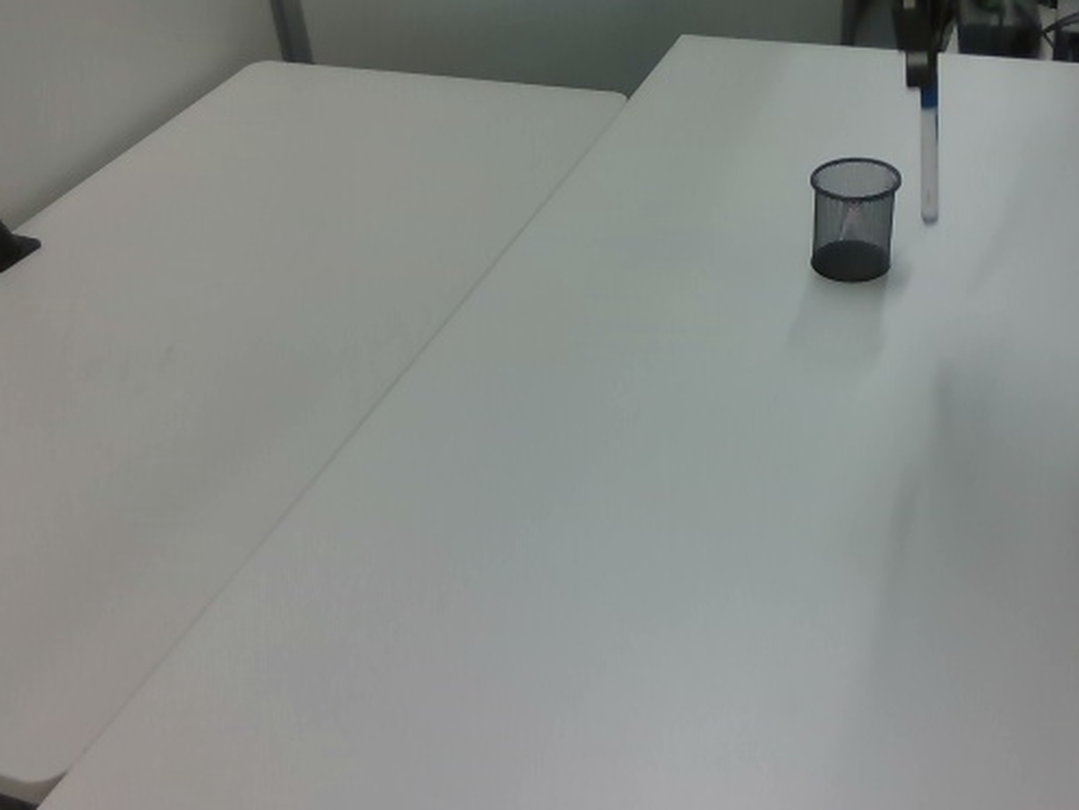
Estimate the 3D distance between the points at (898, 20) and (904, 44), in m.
0.036
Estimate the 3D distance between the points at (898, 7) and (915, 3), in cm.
1.3
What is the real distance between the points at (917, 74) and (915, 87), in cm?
1.7
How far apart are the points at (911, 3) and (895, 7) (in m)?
0.012
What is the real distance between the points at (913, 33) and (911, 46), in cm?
2.1
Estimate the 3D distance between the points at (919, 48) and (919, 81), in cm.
4.2
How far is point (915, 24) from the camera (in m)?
1.027
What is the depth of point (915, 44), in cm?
105.0
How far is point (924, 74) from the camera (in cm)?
108.2
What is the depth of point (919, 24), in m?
1.020
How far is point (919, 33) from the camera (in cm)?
103.0
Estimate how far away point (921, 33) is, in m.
1.030
